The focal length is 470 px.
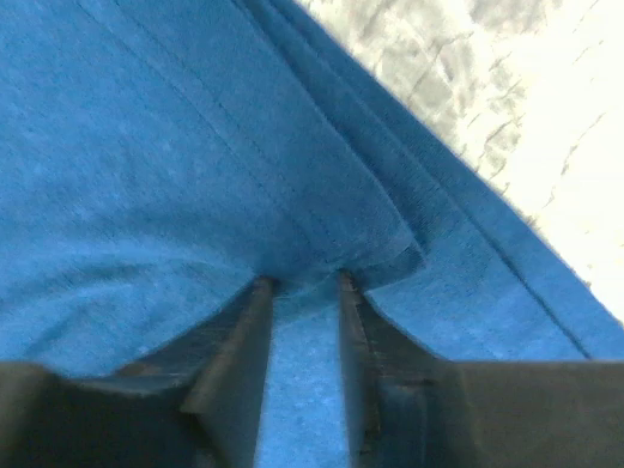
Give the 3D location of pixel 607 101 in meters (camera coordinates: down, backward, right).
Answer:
(-0.037, -0.127, 0.082)

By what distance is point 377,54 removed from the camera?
11.9 centimetres

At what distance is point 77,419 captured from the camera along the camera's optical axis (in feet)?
0.132

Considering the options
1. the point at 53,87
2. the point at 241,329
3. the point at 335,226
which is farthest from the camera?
the point at 335,226

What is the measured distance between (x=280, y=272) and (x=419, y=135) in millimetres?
60

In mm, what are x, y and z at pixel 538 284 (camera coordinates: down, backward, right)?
(17, -158, 77)

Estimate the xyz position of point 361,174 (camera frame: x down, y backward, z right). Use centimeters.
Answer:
(-1.7, -13.4, 1.4)

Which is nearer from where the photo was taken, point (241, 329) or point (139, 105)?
point (241, 329)

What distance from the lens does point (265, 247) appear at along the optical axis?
5.71 inches

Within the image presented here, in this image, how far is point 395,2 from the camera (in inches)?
4.46

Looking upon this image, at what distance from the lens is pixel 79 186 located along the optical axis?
0.133 metres

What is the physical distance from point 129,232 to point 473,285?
11.1 cm

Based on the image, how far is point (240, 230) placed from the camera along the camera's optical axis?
0.467 feet

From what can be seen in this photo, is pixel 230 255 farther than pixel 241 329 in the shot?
Yes

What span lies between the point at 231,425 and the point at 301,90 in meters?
0.081

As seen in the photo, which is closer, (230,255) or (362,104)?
(362,104)

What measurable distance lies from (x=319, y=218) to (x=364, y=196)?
0.015 metres

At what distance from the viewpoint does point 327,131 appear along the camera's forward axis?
128mm

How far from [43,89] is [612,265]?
0.180 m

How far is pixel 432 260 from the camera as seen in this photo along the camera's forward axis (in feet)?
0.497

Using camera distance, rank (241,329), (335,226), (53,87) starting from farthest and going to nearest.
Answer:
(335,226) → (53,87) → (241,329)

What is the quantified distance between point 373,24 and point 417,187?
1.85 inches

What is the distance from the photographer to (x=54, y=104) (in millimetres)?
122
